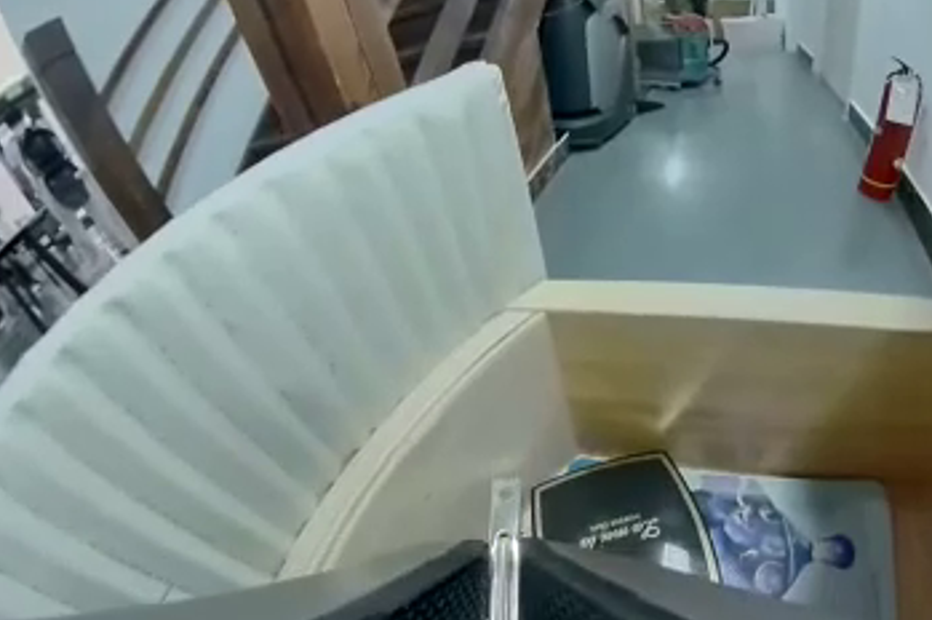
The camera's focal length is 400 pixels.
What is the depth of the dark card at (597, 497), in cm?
16.4
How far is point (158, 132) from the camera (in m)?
1.255
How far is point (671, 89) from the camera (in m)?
2.280
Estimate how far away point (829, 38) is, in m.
1.857
